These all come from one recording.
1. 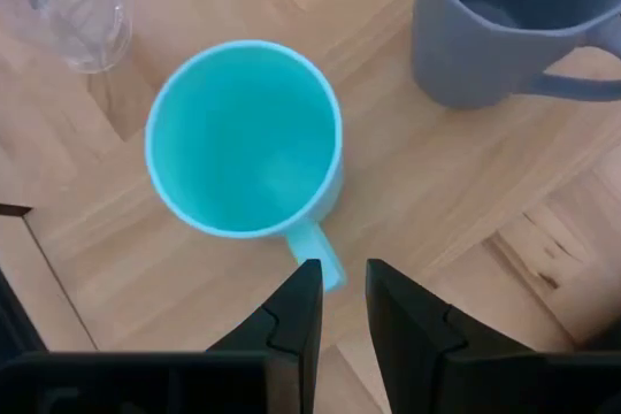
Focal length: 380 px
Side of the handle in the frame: right.
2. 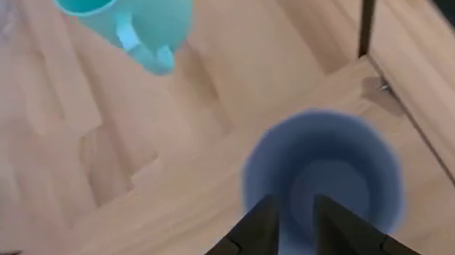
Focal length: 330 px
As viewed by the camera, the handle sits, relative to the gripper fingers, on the left.
